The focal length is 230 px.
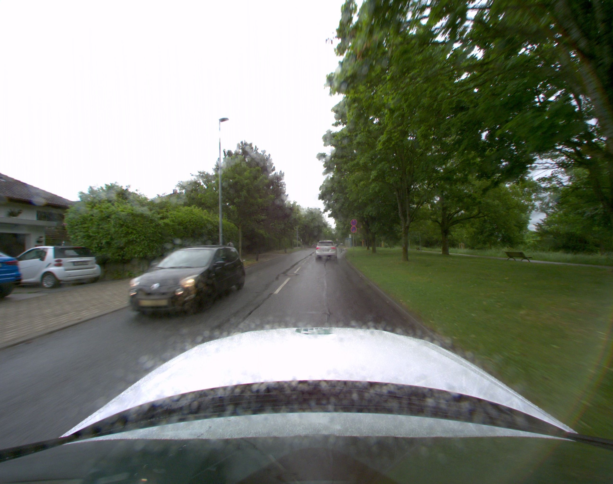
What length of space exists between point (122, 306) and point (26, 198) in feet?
71.8

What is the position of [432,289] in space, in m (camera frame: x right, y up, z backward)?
(3.06, -1.23, -5.78)

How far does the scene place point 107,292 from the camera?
7085mm

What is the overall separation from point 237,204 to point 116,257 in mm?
7440

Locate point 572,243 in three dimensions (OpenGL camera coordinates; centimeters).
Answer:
(3176, -34, -2786)

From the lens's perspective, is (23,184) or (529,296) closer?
(529,296)

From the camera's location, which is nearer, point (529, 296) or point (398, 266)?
point (529, 296)

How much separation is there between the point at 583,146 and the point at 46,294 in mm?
13334

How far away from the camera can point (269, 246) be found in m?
33.8

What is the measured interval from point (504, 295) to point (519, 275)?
3.46 meters

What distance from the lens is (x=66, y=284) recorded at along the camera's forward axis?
892 cm

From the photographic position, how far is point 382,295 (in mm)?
6279

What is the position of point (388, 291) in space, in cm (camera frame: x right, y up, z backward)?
(214, -139, -632)

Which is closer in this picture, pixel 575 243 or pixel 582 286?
pixel 582 286

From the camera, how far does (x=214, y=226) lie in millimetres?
17037

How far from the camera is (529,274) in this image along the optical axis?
7187mm

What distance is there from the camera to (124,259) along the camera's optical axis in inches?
427

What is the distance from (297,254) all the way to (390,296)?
2191cm

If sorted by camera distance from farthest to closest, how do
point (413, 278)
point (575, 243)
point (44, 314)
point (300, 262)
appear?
1. point (575, 243)
2. point (300, 262)
3. point (413, 278)
4. point (44, 314)

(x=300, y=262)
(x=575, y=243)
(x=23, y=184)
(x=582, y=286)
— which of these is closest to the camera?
(x=582, y=286)

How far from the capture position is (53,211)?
67.0 ft

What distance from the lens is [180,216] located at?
42.0 ft

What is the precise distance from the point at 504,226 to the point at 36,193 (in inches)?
1565
